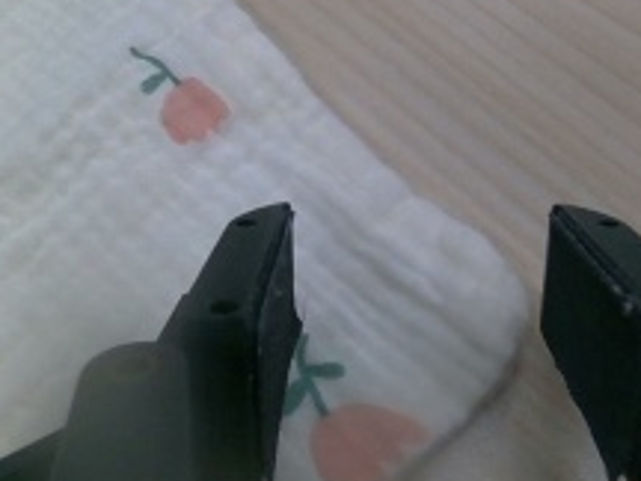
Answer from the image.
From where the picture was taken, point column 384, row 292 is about 12 centimetres away.
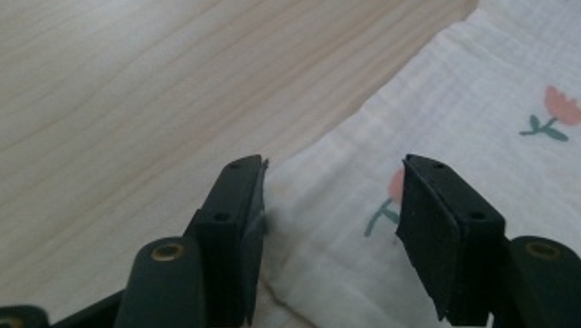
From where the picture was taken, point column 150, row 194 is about 12 centimetres away.
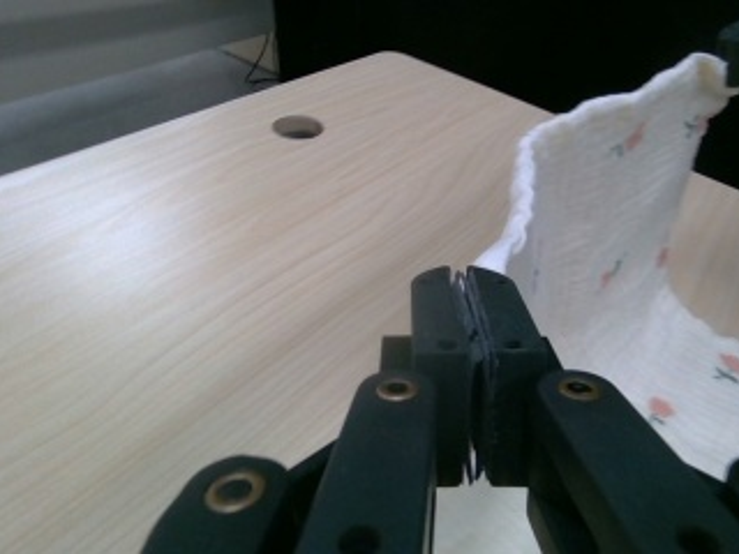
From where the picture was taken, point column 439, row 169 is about 46 centimetres away.
